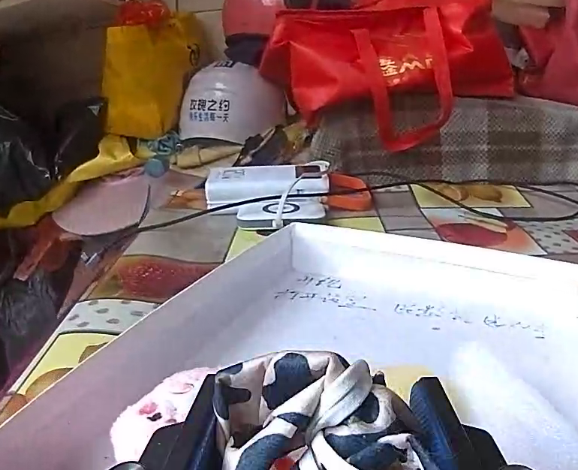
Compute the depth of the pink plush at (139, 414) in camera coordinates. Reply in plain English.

About 17.0 cm from the camera.

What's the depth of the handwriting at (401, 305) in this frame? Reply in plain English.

Around 32.6 cm.

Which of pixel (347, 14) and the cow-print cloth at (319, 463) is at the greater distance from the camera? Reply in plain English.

Pixel (347, 14) is further away.

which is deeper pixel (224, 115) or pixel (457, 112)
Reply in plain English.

Probably pixel (224, 115).

